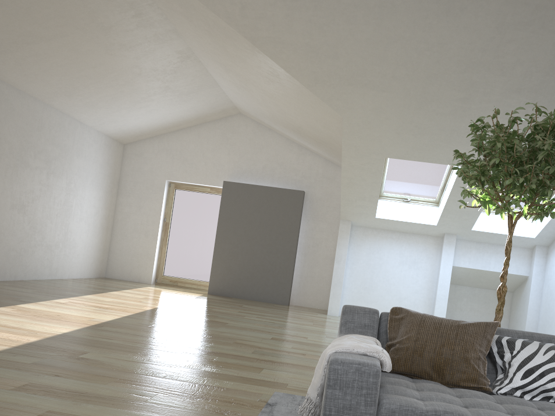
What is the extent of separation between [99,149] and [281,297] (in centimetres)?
441

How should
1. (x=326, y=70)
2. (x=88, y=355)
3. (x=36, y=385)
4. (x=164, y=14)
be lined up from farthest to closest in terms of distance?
(x=164, y=14) → (x=326, y=70) → (x=88, y=355) → (x=36, y=385)

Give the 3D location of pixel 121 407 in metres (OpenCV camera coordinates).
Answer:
(-0.82, 1.05, 2.70)

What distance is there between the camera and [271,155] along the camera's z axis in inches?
416

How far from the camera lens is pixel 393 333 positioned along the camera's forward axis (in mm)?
2569

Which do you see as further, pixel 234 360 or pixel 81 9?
pixel 81 9

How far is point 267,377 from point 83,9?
4873 mm

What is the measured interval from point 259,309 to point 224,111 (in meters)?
4.16

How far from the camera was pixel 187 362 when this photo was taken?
3.92 metres

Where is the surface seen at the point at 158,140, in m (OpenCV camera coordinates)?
(-2.42, -1.36, 10.99)

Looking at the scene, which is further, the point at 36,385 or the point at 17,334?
the point at 17,334

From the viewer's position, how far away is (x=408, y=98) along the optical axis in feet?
20.0

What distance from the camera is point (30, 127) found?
26.9ft

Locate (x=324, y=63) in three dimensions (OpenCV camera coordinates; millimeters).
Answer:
(534, -1597, 5897)

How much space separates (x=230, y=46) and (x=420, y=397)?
210 inches

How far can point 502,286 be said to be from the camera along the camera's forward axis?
9.89 ft

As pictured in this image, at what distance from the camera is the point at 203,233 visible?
1083 centimetres

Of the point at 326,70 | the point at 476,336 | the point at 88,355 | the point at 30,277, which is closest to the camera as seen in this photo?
the point at 476,336

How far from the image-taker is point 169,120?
10.3 m

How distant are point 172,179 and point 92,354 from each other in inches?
286

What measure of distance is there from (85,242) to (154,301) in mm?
2988

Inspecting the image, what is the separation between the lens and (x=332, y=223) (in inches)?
402

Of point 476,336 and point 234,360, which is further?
point 234,360
